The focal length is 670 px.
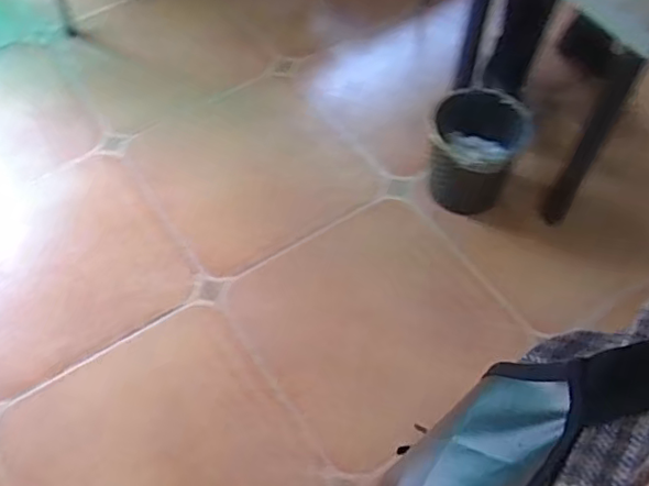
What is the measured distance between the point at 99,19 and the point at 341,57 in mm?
840

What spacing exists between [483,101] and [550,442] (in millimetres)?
1615

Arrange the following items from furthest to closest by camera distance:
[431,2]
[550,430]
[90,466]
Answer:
[431,2]
[90,466]
[550,430]

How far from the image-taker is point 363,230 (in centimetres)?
188.5

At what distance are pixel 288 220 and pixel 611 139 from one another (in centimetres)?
97.7

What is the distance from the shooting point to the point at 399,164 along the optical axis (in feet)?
6.83

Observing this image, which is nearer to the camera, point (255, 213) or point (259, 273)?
point (259, 273)

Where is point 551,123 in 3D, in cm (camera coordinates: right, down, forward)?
(69.9, -36.7, 205.5)

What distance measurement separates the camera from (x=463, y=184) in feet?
6.24

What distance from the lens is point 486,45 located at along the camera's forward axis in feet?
7.63

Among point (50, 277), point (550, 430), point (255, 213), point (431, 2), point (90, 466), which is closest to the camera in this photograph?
point (550, 430)

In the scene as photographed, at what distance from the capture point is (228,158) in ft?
6.90

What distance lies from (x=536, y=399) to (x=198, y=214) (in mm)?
1749

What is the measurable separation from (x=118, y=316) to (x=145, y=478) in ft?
1.39

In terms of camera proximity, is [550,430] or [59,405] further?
[59,405]

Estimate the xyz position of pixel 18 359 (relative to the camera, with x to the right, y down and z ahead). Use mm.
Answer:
(-772, 293, 1684)

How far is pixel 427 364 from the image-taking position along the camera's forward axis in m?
1.70

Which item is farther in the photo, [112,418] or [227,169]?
[227,169]

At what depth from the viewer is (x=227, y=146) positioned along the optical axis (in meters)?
2.12

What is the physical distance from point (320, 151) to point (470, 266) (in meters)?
0.67

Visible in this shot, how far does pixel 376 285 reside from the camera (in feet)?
5.98

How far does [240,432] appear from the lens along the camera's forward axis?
1571mm

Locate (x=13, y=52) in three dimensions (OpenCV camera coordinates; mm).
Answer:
(-1162, -714, 2498)
